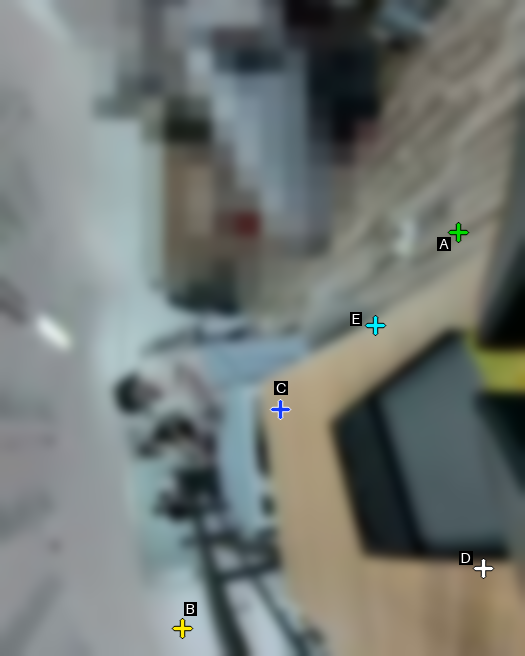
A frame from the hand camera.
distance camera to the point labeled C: 86 centimeters
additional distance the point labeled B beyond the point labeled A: 289 centimeters
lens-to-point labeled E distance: 44 centimeters
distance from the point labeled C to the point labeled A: 108 centimeters
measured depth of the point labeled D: 20 centimeters
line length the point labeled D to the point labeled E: 38 centimeters
